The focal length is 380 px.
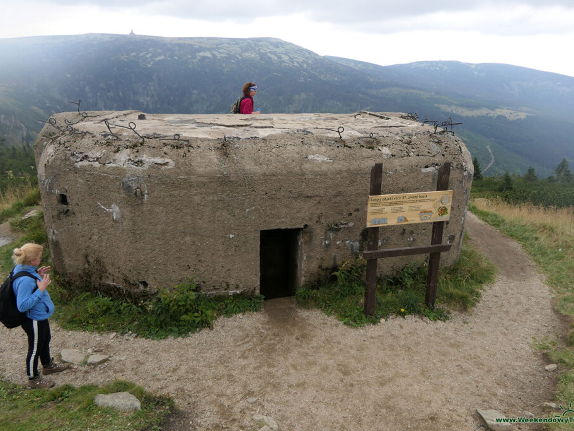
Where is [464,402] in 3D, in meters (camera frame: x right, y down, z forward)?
(1.93, 2.03, 4.11)

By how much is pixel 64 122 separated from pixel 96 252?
12.4 feet

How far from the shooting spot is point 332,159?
5675 mm

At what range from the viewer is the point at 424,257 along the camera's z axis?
21.6 feet

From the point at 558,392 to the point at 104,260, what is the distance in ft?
19.6

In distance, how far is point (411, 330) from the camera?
5.41m

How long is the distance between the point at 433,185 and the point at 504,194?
12.7 metres

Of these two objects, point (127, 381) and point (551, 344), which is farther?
point (551, 344)

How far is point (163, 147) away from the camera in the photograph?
17.4 ft

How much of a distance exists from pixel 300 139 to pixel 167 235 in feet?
7.89

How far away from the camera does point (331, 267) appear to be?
19.9ft

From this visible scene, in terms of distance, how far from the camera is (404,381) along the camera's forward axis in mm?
4428

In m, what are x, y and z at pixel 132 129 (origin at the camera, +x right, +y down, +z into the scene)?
(-2.23, -1.25, 5.58)

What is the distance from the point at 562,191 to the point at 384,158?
21185 millimetres

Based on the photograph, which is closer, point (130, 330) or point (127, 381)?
point (127, 381)

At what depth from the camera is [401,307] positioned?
229 inches

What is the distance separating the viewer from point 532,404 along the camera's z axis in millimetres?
4129

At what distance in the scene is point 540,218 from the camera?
1034 cm

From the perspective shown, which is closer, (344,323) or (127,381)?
(127,381)

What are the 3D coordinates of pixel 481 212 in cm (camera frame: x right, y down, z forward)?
(560, -9, 1090)

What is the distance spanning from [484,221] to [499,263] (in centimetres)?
281
